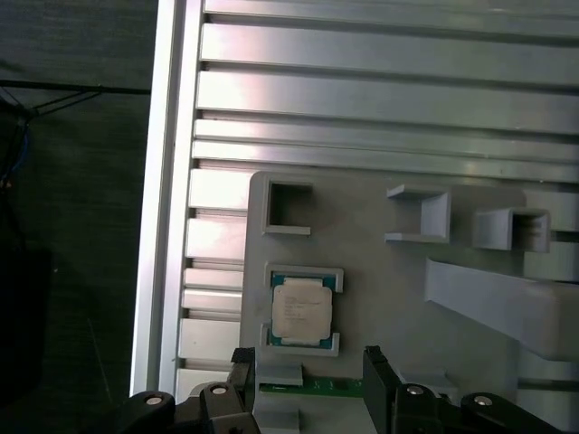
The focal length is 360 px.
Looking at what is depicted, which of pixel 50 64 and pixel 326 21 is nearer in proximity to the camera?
pixel 326 21

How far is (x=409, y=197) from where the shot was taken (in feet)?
0.869

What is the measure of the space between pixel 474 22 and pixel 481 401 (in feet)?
0.985

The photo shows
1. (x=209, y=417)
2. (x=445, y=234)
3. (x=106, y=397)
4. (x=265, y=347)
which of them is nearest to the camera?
(x=209, y=417)

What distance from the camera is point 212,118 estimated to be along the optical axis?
0.292 metres

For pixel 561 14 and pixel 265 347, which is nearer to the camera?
pixel 265 347

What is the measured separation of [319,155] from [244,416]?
0.737 feet

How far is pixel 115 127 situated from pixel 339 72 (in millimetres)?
1056

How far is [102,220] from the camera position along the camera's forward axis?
44.56 inches

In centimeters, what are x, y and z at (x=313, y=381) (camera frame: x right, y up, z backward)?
(1.9, -12.0, -26.7)

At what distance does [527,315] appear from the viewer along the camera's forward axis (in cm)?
15.1

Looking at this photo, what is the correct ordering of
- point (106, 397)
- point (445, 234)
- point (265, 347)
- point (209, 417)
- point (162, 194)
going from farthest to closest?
1. point (106, 397)
2. point (162, 194)
3. point (265, 347)
4. point (445, 234)
5. point (209, 417)

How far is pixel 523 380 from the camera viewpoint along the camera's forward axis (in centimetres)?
28.5

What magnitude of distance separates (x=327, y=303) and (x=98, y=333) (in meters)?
1.092

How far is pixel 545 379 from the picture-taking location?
0.285 m

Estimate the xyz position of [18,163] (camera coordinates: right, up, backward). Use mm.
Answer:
(-846, 181, -1115)

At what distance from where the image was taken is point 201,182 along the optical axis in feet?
0.944

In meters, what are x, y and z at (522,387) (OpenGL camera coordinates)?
(0.188, -0.133, -0.284)

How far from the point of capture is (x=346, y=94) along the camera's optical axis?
0.289 metres

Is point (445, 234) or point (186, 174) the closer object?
point (445, 234)

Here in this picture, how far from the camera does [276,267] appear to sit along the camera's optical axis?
267mm

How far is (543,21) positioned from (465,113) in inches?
3.95

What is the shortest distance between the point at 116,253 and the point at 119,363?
0.343 meters
